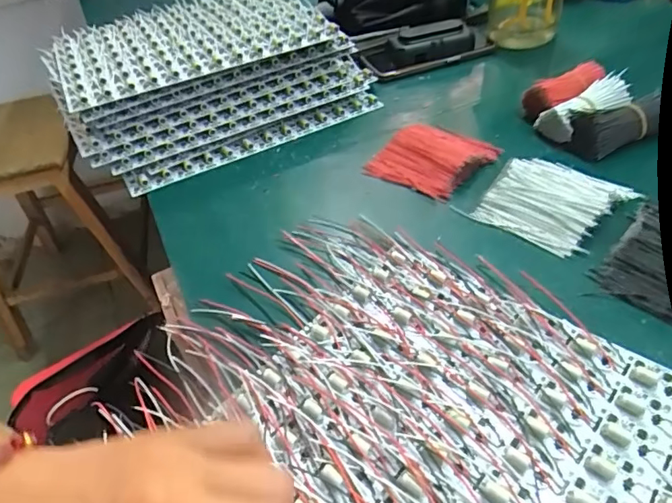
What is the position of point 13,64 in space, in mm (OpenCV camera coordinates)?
(-772, -449, 1220)

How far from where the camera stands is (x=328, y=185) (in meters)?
0.49

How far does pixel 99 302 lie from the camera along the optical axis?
1.24m

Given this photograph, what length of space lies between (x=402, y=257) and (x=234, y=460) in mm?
228

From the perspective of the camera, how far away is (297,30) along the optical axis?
0.57 m

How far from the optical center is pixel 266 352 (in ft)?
1.10

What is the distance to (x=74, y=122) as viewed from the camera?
21.11 inches

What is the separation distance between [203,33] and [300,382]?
0.45 metres

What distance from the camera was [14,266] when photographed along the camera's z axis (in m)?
1.54

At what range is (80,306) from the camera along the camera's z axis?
1.24 meters

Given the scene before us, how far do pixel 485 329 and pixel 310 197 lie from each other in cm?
21.2

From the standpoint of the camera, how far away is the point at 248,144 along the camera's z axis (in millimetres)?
538

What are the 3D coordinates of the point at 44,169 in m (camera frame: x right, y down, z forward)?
(-0.578, -0.164, 1.011)

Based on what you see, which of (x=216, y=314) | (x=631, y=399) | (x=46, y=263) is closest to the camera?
(x=631, y=399)

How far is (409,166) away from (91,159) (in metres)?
0.31

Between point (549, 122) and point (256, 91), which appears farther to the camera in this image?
point (256, 91)

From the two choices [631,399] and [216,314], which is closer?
[631,399]

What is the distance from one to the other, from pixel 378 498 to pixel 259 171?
0.34 meters

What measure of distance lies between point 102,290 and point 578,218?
1133mm

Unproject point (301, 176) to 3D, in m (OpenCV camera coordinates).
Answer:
(-0.033, -0.074, 0.501)

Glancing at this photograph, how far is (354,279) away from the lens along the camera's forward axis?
378 millimetres

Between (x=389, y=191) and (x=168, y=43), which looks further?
(x=168, y=43)

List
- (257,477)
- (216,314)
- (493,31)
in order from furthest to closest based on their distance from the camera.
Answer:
1. (493,31)
2. (216,314)
3. (257,477)
